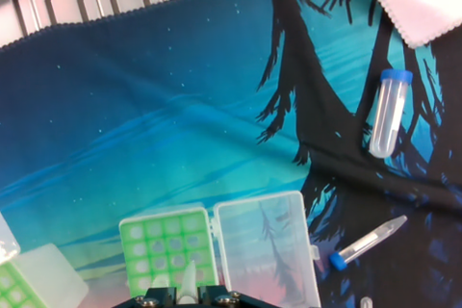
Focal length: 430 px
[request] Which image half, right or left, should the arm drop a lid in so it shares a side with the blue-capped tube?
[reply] right
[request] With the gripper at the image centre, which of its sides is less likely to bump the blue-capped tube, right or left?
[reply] left
